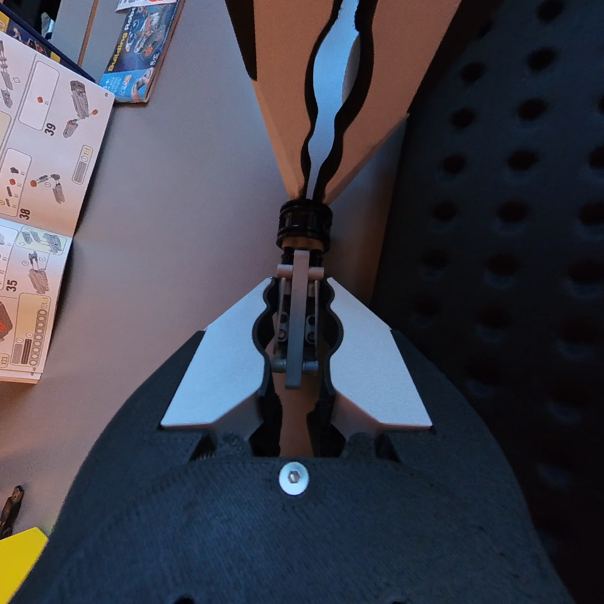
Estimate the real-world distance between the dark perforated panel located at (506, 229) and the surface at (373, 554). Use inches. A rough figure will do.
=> 5in or so.
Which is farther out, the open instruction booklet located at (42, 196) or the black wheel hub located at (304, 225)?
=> I think the open instruction booklet.
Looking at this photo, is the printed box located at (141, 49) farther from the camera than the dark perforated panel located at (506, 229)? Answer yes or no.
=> yes
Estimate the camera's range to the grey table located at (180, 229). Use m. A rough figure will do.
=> Estimated at 0.23m.
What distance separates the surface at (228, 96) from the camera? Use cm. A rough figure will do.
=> Depth: 22cm.
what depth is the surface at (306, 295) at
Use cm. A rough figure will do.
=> Somewhere near 13cm.
